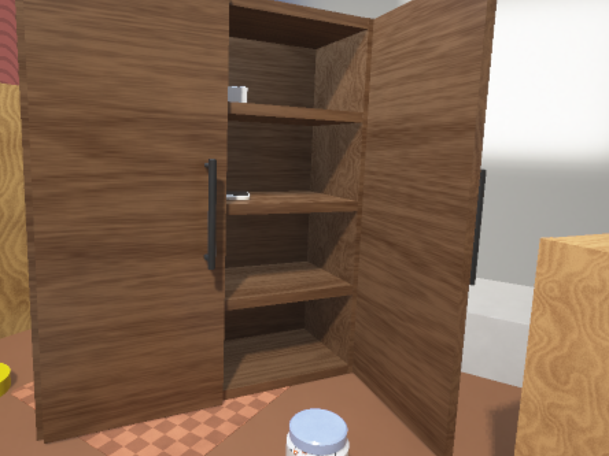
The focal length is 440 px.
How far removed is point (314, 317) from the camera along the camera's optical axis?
918 millimetres

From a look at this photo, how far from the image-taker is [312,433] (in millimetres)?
481

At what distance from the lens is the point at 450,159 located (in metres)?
0.559

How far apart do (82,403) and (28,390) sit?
18.2 centimetres

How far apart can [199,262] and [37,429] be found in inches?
12.02

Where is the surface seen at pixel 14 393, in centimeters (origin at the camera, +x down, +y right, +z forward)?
(26.3, -46.1, 69.1)

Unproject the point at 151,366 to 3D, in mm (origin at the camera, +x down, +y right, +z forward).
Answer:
(197, -218, 627)

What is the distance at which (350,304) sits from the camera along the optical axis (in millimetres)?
796

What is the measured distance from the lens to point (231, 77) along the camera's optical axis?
2.604 feet

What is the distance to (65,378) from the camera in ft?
1.891

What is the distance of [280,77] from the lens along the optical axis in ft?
2.747

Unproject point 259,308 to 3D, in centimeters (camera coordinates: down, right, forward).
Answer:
(16.4, -9.2, 90.5)

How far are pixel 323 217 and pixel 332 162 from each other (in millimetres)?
111

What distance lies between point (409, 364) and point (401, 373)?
0.028m

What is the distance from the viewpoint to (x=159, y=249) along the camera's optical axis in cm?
60.3

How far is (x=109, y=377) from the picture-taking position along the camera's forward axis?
60.2 cm
